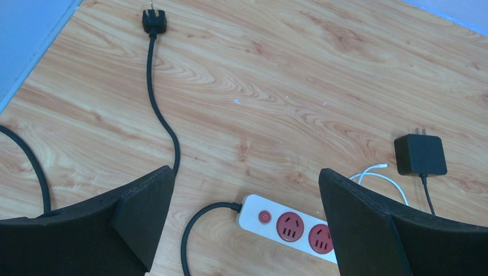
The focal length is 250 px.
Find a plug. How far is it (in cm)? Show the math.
Position in the image: (153, 15)
Edge pixels: (142, 20), (165, 16)
Apparent size = √((165 - 142)² + (20 - 16)²) = 23 px
Real size ≈ 3.5 cm
Depth = focal length × real size / apparent size = 250 × 3.5 / 23 = 38.0 cm
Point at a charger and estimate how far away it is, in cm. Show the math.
Position in the image: (419, 149)
Edge pixels: (415, 134), (429, 208)
Apparent size = √((429 - 415)² + (208 - 134)²) = 75 px
Real size ≈ 11.5 cm
Depth = focal length × real size / apparent size = 250 × 11.5 / 75 = 38.3 cm
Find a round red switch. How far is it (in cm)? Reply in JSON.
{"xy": [265, 215], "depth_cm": 31.7}
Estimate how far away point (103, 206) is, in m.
0.08
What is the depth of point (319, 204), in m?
0.36
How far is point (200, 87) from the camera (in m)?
0.39
